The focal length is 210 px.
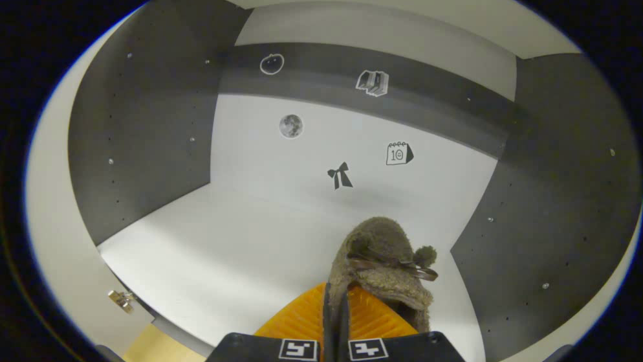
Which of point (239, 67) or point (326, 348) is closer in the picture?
point (326, 348)

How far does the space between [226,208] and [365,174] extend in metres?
0.235

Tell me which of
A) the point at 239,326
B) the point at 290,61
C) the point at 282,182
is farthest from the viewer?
the point at 282,182

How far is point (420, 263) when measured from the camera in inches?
4.86

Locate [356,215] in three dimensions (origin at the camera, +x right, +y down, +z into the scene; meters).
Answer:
(0.057, 0.063, 0.331)

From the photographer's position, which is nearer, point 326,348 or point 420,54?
point 326,348

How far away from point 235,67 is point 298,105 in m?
0.159

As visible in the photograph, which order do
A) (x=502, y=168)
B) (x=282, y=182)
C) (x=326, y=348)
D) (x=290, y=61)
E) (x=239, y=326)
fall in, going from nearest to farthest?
(x=326, y=348)
(x=239, y=326)
(x=502, y=168)
(x=290, y=61)
(x=282, y=182)

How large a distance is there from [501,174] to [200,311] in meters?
0.414

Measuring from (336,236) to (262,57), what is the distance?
14.02 inches

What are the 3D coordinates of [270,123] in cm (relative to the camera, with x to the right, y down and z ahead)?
(-8.3, -10.6, 31.6)

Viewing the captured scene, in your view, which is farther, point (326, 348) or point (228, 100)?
point (228, 100)

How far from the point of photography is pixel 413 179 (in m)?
0.287

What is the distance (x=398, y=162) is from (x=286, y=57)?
10.09 inches

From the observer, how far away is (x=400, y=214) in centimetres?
31.0

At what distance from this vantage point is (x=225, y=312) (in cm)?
13.8

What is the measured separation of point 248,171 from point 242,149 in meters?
0.046

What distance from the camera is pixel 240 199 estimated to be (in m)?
0.358

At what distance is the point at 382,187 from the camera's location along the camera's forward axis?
0.304 metres

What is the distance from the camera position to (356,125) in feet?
0.934

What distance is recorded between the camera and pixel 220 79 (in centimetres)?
30.4

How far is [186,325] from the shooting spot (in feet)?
0.354

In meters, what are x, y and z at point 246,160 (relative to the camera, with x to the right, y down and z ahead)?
(-0.132, -0.044, 0.351)
